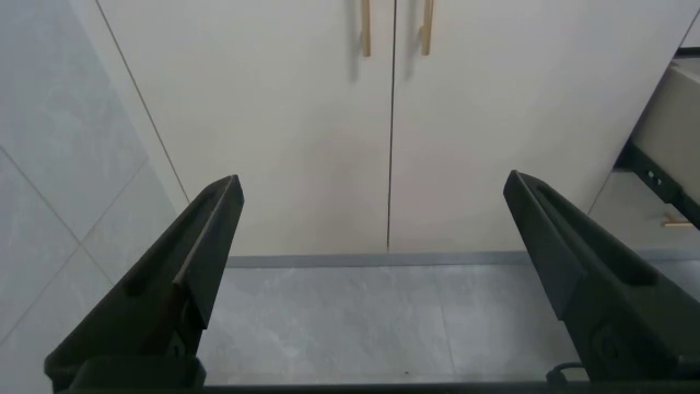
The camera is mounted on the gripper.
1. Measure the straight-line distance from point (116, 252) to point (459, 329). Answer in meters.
It comes to 0.67 meters.
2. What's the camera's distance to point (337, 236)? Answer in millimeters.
Approximately 766 millimeters.
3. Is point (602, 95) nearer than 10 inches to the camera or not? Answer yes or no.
No
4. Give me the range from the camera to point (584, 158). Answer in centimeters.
That's 61 centimeters.
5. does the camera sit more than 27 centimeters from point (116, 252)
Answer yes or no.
Yes
